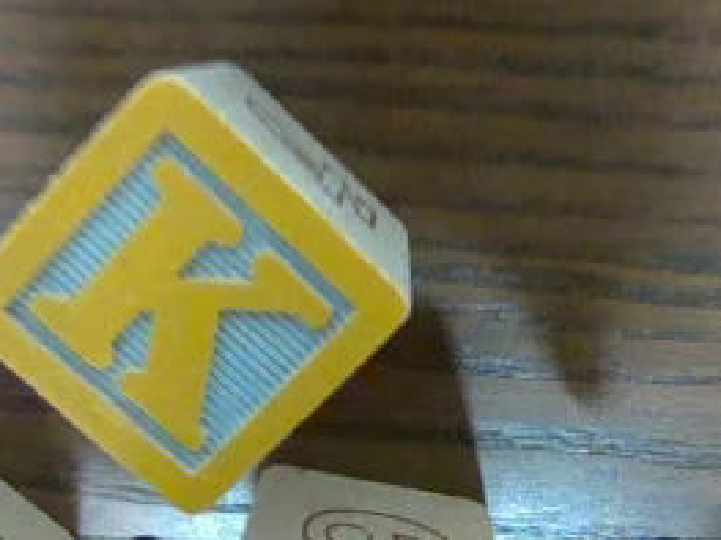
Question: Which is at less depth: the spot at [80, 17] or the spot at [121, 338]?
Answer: the spot at [121, 338]

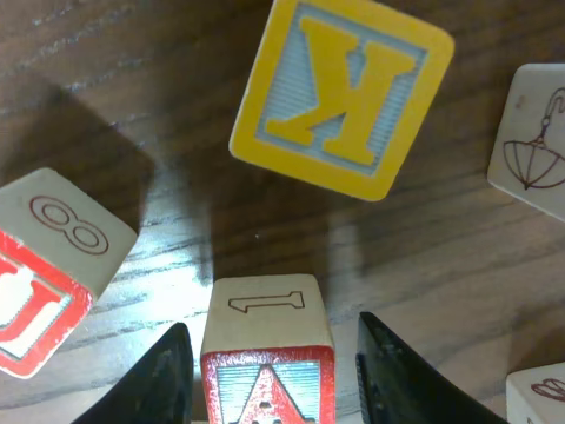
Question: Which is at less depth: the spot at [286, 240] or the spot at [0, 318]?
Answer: the spot at [0, 318]

